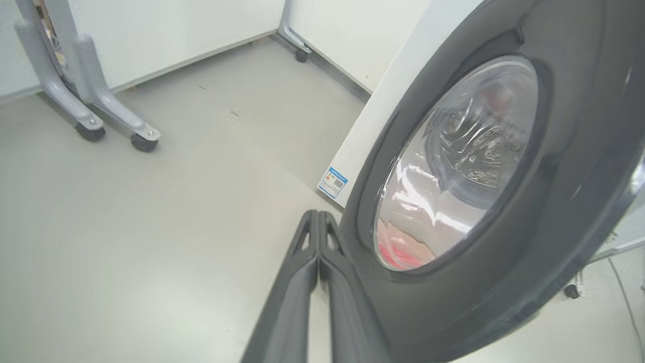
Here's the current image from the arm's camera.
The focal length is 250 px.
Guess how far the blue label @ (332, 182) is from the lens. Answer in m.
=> As far as I can tell, the blue label @ (332, 182) is 0.738 meters from the camera.
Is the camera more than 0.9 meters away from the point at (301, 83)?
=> Yes.
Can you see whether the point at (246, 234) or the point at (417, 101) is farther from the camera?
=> Of the point at (246, 234) and the point at (417, 101), the one farther from the camera is the point at (246, 234).
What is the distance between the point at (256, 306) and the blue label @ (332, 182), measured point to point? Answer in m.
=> Taking depth into account, the point at (256, 306) and the blue label @ (332, 182) are 0.386 meters apart.
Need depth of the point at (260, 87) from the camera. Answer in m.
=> The camera's distance to the point at (260, 87) comes out to 1.011 meters.
